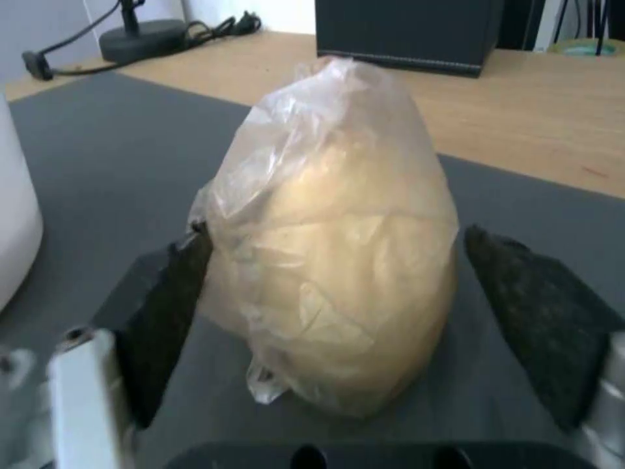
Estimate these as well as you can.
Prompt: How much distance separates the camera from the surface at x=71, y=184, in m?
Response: About 0.245 m.

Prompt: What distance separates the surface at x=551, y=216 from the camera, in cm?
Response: Close to 18.0 cm.

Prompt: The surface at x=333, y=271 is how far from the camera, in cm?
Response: I'd say 9.3 cm.

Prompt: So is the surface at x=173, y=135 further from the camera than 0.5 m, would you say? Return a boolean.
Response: false

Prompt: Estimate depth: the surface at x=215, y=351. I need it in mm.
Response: Somewhere near 141 mm.

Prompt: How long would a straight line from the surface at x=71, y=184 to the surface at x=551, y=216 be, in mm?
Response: My estimate is 332 mm.

